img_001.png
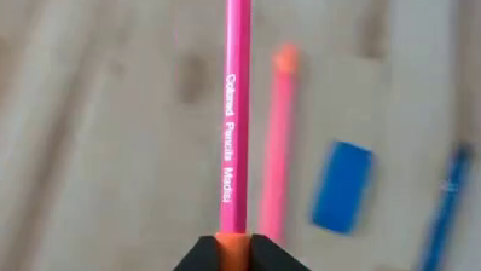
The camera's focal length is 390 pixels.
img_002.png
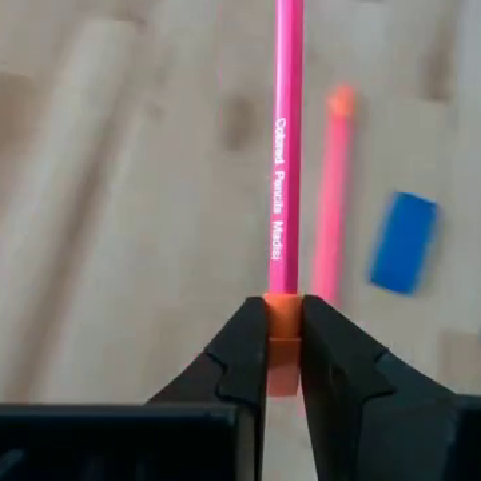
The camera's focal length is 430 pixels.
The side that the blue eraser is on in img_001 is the right.
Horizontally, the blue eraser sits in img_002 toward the right.
